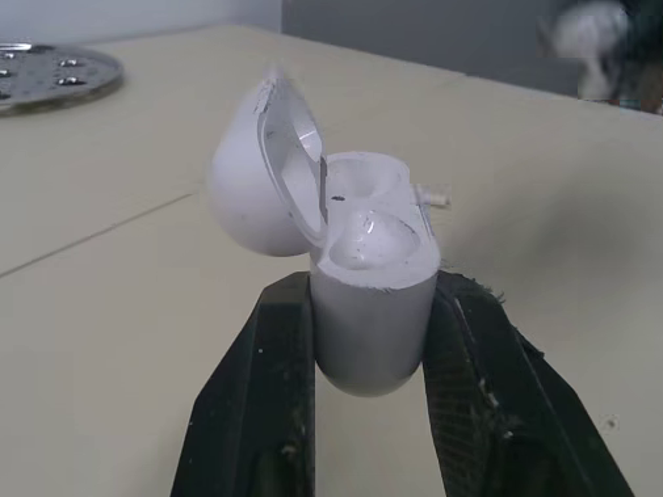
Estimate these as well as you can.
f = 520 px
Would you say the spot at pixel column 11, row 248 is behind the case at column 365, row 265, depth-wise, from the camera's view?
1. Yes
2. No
1
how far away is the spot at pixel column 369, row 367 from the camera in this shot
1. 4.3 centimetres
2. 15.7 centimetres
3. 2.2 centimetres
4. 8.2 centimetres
4
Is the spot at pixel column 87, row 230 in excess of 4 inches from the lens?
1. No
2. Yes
2
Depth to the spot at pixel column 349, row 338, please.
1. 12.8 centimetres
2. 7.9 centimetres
2
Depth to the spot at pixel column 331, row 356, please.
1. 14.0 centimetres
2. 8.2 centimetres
2
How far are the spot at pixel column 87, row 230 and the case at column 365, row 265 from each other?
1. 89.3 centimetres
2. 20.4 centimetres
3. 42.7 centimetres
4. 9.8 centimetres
2
